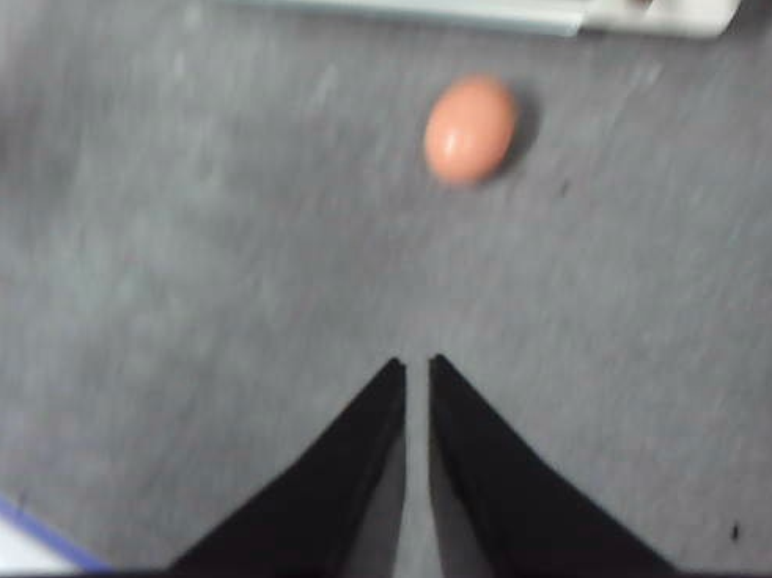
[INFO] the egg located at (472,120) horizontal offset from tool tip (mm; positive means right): 29
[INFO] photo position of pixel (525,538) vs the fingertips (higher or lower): lower
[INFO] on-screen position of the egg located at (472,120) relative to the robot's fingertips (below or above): above
